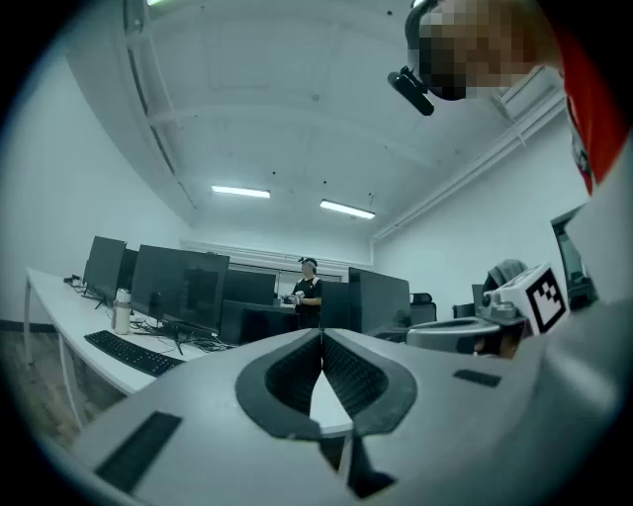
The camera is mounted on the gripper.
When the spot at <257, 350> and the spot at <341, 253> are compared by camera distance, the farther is the spot at <341, 253>.
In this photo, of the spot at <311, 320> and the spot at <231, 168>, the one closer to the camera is the spot at <311, 320>.
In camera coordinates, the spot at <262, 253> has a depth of 3.48 metres.
